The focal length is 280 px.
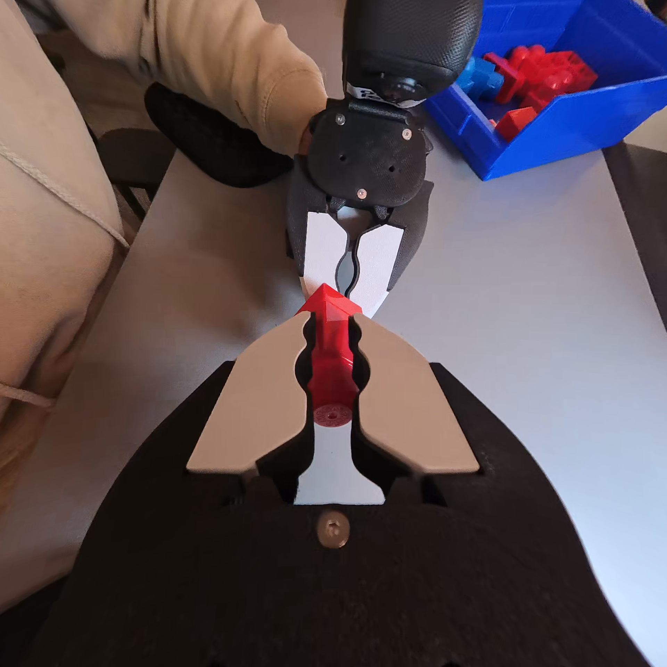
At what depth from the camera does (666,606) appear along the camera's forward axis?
210 millimetres

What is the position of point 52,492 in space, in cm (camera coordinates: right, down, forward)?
(-18.4, 10.4, 18.3)

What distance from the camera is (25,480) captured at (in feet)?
0.60

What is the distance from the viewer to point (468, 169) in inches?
14.15

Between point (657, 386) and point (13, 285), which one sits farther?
point (657, 386)

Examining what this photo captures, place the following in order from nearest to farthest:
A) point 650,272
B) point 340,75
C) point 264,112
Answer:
point 264,112, point 650,272, point 340,75

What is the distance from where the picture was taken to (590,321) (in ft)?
0.98

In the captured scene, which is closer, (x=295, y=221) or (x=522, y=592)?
(x=522, y=592)

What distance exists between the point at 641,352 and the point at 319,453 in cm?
34.8

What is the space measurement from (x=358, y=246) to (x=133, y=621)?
17.6 cm

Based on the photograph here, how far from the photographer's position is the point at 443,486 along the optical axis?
0.197 feet

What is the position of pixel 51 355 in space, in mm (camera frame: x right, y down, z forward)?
(-205, 16, 203)

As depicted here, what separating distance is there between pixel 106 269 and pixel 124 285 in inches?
0.67

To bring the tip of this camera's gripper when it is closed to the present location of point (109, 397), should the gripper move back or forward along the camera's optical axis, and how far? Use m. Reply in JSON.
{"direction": "forward", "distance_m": 0.063}

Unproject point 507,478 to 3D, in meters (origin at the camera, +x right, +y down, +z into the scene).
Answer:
(0.038, 0.032, 0.061)

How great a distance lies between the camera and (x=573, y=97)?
0.26 m

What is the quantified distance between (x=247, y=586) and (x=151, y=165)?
492 mm

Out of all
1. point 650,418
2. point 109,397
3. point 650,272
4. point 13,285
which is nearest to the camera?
point 13,285

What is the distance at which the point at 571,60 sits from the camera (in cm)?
42.8

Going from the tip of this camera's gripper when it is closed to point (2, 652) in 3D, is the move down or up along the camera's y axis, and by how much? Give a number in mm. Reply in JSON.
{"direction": "down", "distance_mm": 171}

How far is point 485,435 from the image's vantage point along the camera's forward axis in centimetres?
7.1

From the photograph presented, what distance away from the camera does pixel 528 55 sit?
403mm

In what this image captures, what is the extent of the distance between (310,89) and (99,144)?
351 mm

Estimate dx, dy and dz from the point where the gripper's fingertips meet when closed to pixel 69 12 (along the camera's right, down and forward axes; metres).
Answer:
(-0.209, -0.246, 0.078)

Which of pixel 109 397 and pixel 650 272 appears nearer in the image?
pixel 109 397

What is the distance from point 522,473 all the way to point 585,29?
0.67 m

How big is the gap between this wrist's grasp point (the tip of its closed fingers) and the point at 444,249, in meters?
0.22
